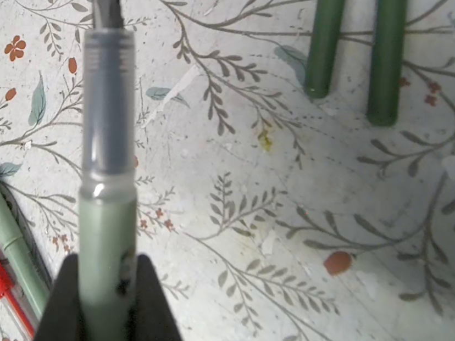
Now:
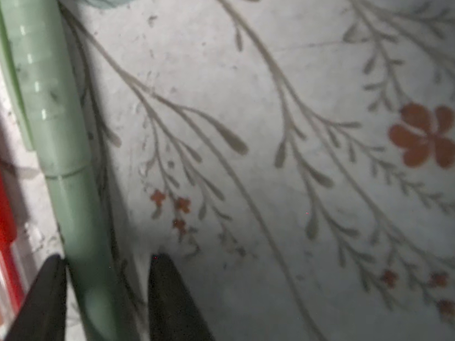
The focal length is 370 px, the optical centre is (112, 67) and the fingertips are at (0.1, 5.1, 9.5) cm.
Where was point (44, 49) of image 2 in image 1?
out of view
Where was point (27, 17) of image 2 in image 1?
out of view
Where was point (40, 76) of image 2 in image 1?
out of view
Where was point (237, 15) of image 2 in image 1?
[52, 151]
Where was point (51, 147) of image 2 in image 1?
[3, 234]
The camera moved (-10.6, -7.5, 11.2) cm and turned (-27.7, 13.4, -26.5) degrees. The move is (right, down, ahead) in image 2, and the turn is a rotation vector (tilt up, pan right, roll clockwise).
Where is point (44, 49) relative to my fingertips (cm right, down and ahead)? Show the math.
Match in image 1: out of view, so can't triangulate
Estimated depth ≈ 8.4 cm
Right of the camera = (x − centre x) × depth / focal length = (44 − 112) × 8.4 / 370 = -1.5 cm
Down from the camera = (y − centre y) × depth / focal length = (49 − 67) × 8.4 / 370 = -0.4 cm
Offset = (right, down, depth) − fingertips = (-1.5, -0.4, 8.4) − (0.1, 5.1, 9.5) = (-1.6, -5.5, -1.1) cm
Between the fingers? no
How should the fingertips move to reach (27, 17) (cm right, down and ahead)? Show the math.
Match in image 1: out of view, so can't triangulate
Estimated depth ≈ 8.3 cm
Right of the camera = (x − centre x) × depth / focal length = (27 − 112) × 8.3 / 370 = -1.9 cm
Down from the camera = (y − centre y) × depth / focal length = (17 − 67) × 8.3 / 370 = -1.1 cm
Offset = (right, down, depth) − fingertips = (-1.9, -1.1, 8.3) − (0.1, 5.1, 9.5) = (-2.0, -6.2, -1.2) cm
Between the fingers? no
